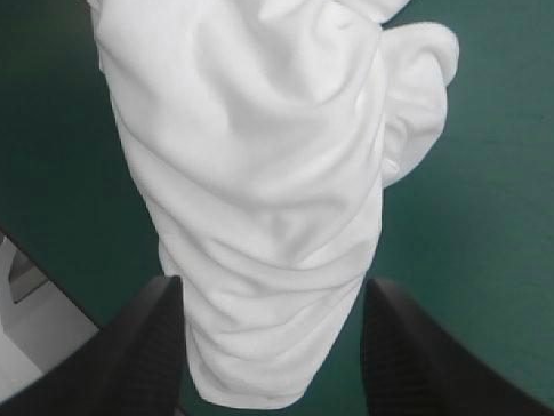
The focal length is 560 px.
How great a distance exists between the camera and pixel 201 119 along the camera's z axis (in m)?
0.250

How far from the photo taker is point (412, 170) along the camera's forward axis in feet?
0.946

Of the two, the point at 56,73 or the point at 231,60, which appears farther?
the point at 56,73

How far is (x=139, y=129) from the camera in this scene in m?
0.255

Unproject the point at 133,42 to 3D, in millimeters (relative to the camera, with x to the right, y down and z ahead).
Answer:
(-65, -74, 249)

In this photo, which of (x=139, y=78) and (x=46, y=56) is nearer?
(x=139, y=78)

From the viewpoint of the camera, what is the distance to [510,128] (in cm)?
27.9

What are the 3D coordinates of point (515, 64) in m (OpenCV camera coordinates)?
(0.117, -0.070, 0.276)

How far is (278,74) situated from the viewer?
244mm

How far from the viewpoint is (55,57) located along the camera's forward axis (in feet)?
1.074

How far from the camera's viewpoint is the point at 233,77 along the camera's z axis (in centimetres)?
24.6

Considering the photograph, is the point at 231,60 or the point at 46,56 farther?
the point at 46,56

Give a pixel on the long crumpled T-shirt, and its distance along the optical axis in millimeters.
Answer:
[256, 185], 247 millimeters

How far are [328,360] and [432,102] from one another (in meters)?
0.145

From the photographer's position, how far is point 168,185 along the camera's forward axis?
263mm

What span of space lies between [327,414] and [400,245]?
0.101m

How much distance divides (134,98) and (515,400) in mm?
216

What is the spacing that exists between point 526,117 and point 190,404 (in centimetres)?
23.8
